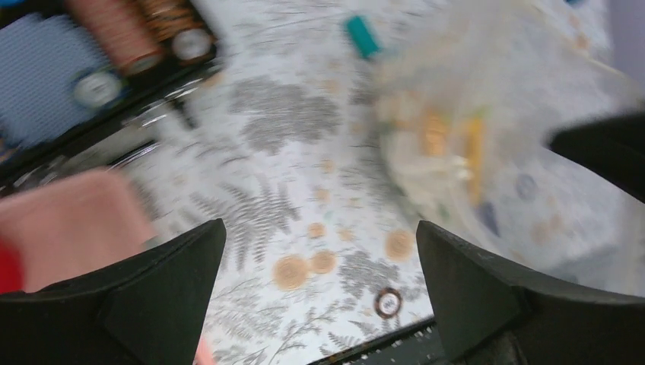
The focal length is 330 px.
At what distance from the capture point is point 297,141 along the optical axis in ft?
1.251

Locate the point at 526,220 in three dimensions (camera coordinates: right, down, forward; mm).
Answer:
(317, 53, 507)

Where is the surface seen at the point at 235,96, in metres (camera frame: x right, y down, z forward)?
(-0.097, -0.098, 0.357)

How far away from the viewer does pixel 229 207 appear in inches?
14.02

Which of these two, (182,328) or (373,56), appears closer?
(182,328)

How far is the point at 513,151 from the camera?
1.635 feet

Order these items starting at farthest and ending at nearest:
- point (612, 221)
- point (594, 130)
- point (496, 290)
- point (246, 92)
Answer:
point (612, 221), point (246, 92), point (594, 130), point (496, 290)

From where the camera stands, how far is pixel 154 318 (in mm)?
88

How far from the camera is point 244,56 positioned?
36.1 cm

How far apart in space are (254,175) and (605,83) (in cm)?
63.3

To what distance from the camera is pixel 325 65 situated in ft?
1.288

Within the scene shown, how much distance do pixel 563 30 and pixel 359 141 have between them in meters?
0.425

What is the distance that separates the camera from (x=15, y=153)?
265mm

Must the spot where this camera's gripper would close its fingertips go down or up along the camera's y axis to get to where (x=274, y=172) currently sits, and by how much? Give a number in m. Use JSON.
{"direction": "up", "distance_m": 0.034}

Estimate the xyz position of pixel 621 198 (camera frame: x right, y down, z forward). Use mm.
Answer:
(539, 23, 587)

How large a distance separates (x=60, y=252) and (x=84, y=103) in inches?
5.52

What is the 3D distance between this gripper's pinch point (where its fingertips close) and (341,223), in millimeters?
255

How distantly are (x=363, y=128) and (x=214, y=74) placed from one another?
18.3 cm

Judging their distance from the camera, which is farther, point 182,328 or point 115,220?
point 115,220

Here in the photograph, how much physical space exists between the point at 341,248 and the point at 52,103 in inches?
12.59

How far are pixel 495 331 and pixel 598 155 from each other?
0.645 ft

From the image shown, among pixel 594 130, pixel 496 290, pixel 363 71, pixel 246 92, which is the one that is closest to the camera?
pixel 496 290

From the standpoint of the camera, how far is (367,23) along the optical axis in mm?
397

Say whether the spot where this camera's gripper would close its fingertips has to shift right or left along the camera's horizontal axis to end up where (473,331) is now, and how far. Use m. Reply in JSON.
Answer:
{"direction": "right", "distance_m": 0.045}

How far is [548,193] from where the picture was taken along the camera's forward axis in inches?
20.65

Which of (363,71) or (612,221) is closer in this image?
(363,71)

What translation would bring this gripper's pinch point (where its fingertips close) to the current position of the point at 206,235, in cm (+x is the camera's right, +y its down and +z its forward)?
(-4.3, 0.0, -2.3)
